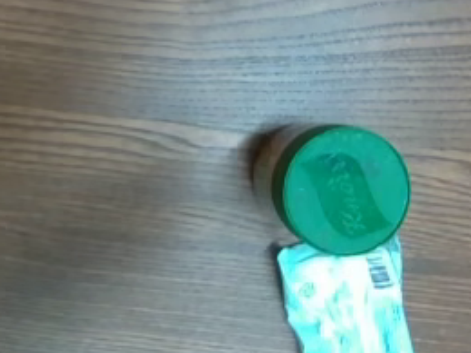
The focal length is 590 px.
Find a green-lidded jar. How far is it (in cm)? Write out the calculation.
Pixel: (330, 174)
Edges: (332, 125), (332, 252)
Span in pixels = 252 − 125 = 127 px
Actual span ≈ 6.3 cm
Distance from the camera = focal length × actual span / span in pixels = 590 × 6.3 / 127 = 29.3 cm
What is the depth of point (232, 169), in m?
0.374
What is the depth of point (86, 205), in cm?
37.0
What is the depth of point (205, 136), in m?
0.372
